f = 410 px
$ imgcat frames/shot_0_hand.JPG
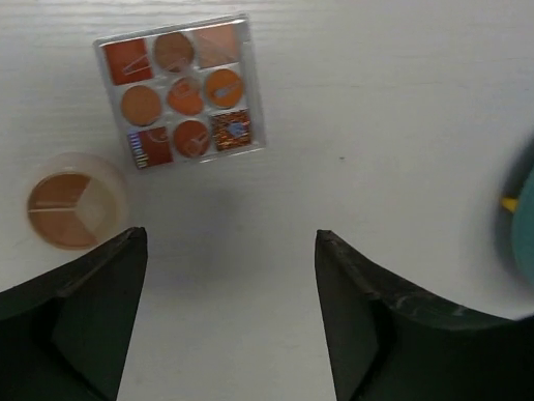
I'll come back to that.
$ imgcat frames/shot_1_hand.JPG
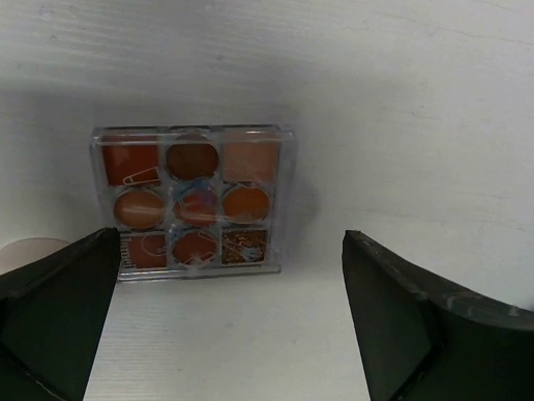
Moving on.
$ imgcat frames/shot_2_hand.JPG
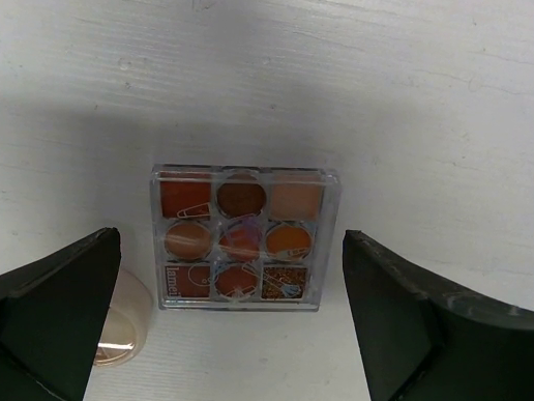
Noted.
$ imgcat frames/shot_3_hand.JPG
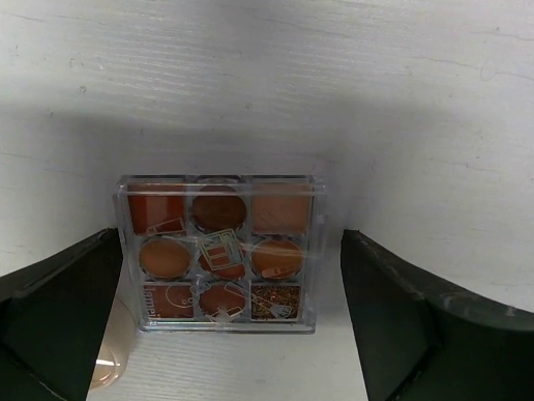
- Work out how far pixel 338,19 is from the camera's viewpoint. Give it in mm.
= 113
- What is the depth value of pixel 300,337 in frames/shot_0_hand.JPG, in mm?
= 279
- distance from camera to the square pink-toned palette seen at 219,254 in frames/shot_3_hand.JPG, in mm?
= 147
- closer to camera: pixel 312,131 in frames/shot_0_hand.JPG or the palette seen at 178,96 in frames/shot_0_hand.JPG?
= palette seen at 178,96 in frames/shot_0_hand.JPG
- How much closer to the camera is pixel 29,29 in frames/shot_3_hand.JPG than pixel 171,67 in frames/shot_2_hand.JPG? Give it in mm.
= 24
